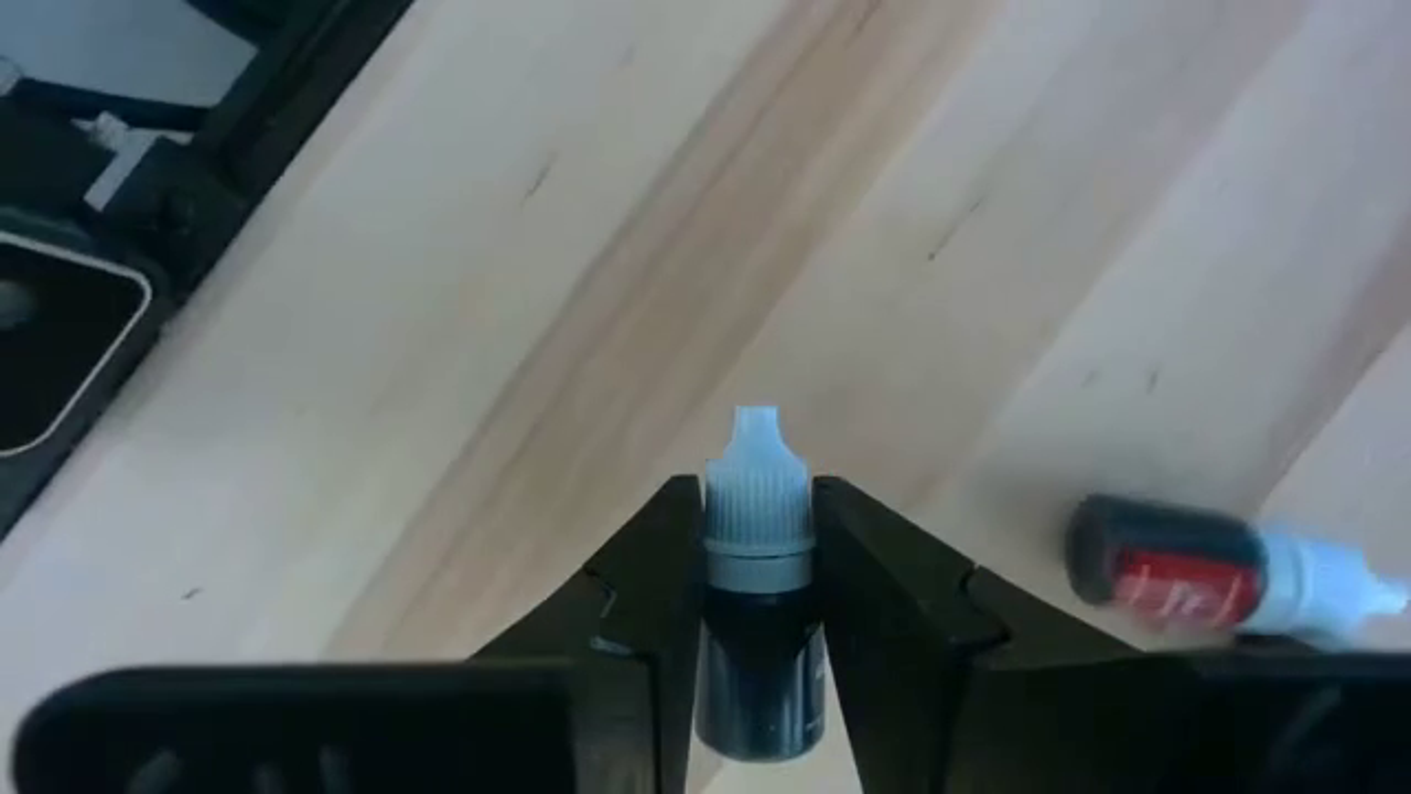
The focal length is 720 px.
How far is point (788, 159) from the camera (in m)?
0.138
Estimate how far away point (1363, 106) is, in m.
0.128
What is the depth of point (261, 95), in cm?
14.1
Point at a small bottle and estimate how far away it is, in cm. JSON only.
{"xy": [1198, 572], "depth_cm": 11.1}
